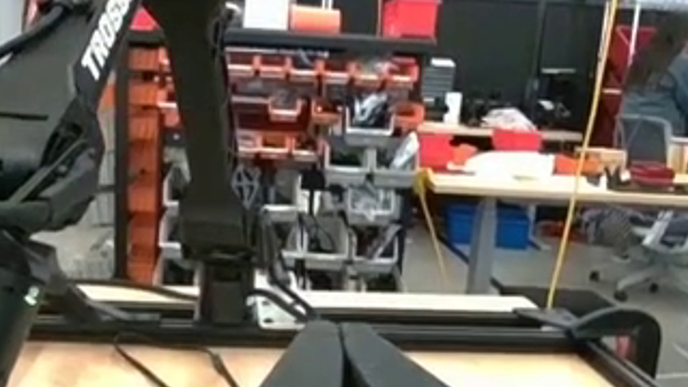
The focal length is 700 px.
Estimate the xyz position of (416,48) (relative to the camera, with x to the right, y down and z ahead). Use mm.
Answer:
(221, -462, 2299)

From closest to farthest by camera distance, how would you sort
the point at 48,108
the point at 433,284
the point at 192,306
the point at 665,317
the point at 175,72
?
the point at 48,108, the point at 175,72, the point at 192,306, the point at 433,284, the point at 665,317

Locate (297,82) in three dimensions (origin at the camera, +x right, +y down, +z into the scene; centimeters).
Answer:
(-16.9, -38.2, 244.5)

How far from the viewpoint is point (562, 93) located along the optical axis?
4.50 m

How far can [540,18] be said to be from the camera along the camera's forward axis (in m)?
4.62

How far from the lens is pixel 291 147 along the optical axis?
2478 millimetres

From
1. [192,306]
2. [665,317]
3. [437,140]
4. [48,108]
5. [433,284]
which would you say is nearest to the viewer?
[48,108]

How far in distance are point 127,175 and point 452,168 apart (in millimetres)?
1178

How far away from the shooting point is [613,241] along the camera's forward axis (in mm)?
3942

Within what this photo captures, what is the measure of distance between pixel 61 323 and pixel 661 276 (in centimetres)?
367.9

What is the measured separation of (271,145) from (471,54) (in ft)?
8.01

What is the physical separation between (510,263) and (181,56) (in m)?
3.26

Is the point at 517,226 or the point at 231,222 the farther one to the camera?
the point at 517,226

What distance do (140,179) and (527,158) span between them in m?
1.40

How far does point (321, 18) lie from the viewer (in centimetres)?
245.5

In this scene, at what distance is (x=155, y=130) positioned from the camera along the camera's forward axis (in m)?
2.41

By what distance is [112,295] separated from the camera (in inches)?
30.41

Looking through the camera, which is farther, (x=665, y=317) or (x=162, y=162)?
(x=665, y=317)

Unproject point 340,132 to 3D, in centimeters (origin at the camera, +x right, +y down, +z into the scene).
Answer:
(-1.9, -19.7, 229.6)

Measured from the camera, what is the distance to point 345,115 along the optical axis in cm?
230.4

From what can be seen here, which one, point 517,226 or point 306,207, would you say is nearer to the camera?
point 306,207

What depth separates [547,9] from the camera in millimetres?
4623

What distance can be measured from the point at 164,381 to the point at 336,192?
1817 mm
